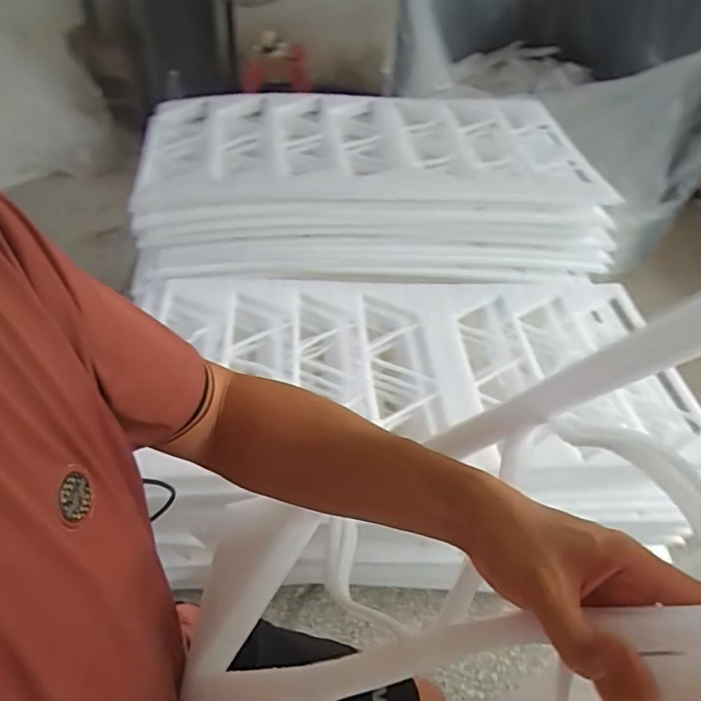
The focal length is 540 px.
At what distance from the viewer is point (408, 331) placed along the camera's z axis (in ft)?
3.945

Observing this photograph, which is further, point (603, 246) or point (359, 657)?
point (603, 246)

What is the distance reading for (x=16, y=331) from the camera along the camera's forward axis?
0.817 ft

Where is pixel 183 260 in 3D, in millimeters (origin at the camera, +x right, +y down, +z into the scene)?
(-369, -199, 1194)

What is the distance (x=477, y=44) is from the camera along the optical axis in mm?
2360

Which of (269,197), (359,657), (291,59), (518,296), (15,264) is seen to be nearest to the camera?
(15,264)

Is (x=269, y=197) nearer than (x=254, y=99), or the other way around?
(x=269, y=197)

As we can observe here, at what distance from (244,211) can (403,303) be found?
41.3 cm

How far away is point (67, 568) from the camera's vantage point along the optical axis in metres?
0.253

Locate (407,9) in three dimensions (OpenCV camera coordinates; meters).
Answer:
(0.184, -1.101, 1.747)

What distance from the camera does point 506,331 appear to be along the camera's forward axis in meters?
1.268

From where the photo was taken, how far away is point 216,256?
1.214 metres

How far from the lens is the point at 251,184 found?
117.8 cm

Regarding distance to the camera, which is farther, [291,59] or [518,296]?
[291,59]

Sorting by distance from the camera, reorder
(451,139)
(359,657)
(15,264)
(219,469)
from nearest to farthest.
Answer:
(15,264), (359,657), (219,469), (451,139)

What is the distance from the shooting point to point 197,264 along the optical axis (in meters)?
1.203

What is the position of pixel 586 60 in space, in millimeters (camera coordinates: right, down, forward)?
(1039, -1279, 2383)

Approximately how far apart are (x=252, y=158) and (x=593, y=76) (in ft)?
6.505

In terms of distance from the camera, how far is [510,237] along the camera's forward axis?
4.256 feet

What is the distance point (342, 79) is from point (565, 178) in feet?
4.938

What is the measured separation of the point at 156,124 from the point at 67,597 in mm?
1352

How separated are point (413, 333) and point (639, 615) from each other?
3.077ft

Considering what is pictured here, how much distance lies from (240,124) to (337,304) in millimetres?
573
